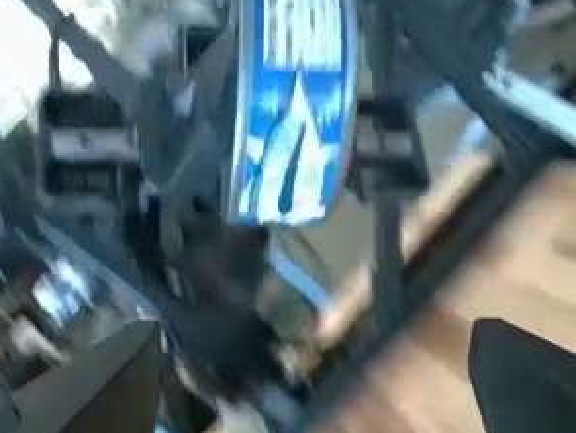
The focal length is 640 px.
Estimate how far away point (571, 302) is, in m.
0.47
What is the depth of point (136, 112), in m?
0.27
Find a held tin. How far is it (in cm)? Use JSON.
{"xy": [287, 95], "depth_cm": 19.5}
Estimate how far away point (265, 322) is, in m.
0.62
